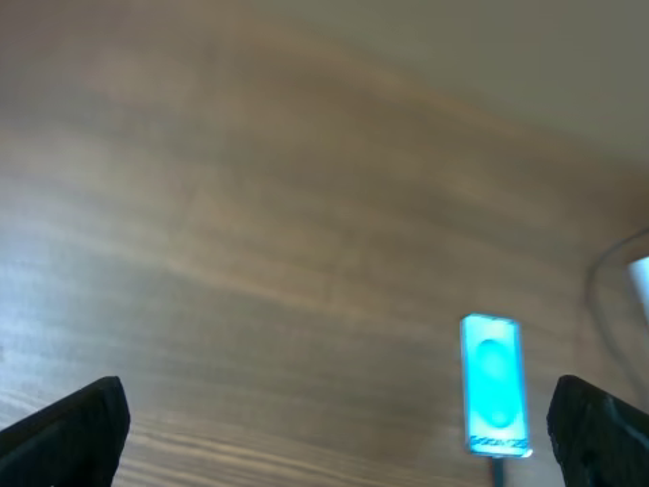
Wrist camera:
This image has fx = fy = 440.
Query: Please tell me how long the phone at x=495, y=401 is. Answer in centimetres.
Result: 14.6 centimeters, roughly.
